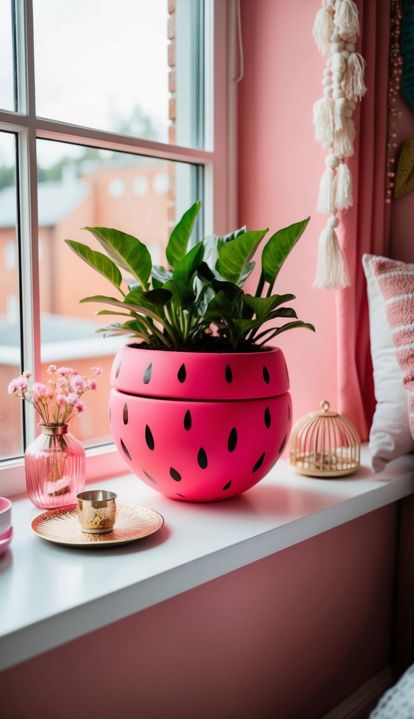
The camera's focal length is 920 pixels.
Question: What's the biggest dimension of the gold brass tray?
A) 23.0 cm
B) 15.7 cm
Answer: B

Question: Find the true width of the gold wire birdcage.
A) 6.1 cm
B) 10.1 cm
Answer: B

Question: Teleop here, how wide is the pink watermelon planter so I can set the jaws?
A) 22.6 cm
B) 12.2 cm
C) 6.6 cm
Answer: A

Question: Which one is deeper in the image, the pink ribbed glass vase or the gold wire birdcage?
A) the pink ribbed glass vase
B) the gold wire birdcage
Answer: B

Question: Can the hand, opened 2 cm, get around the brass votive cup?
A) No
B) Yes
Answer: A

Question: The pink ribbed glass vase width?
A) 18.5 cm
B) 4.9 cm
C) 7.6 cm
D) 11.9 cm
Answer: C

